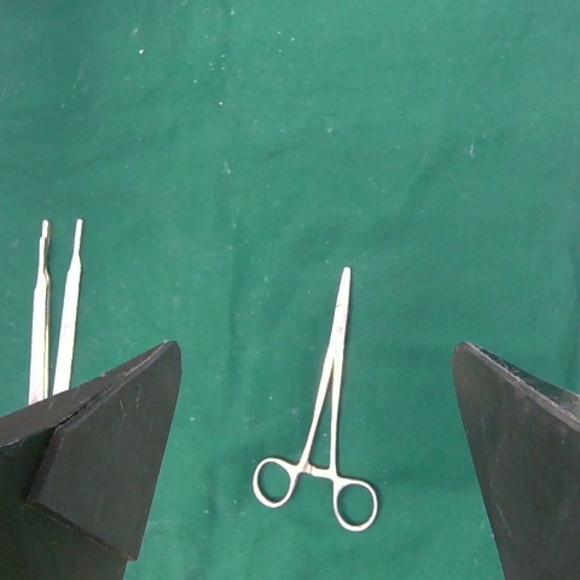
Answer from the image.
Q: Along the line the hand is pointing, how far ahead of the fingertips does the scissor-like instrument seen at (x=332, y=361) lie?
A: 0.054 metres
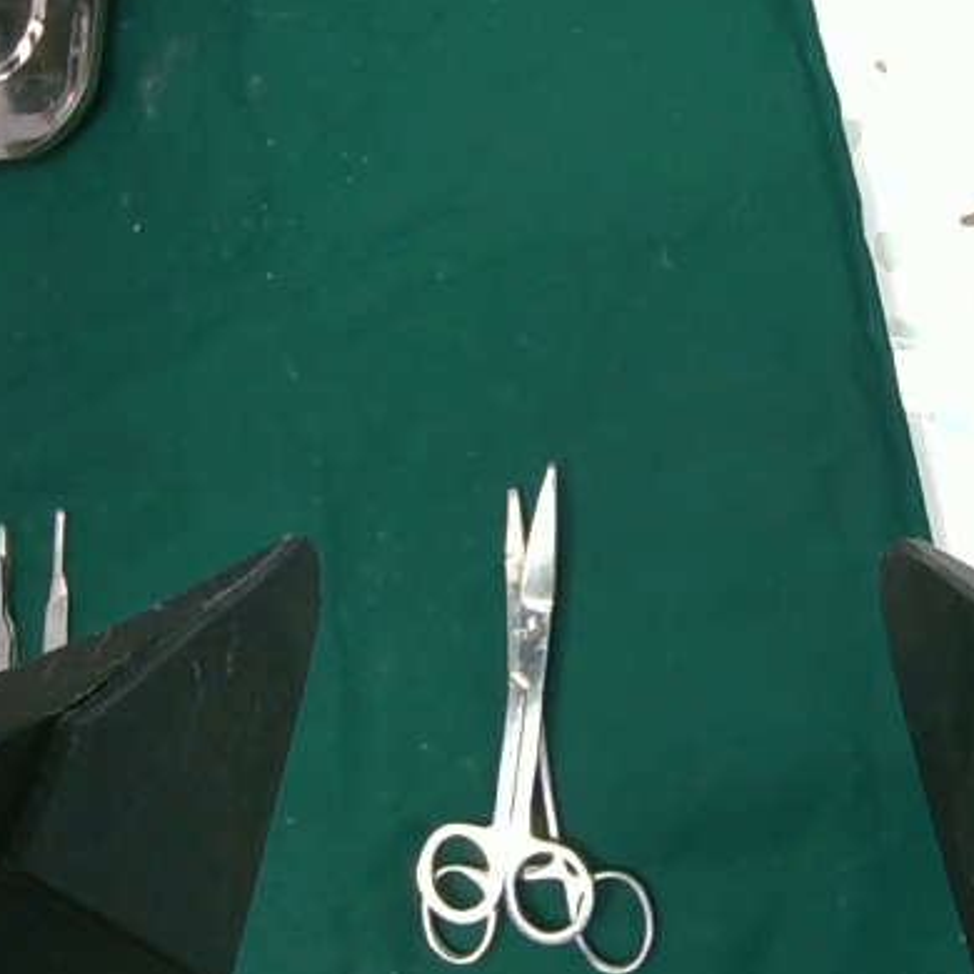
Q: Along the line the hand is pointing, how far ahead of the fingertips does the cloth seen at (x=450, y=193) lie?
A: 0.182 metres
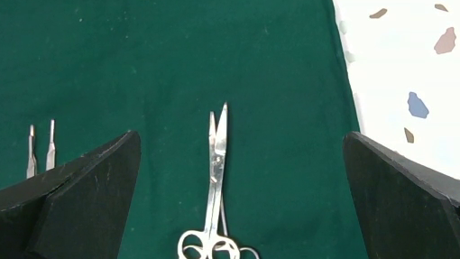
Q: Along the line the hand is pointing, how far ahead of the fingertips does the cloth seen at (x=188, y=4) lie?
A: 0.191 metres
